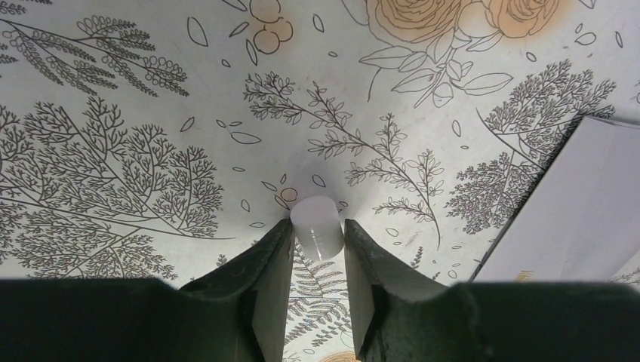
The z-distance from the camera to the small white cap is 0.138 m.
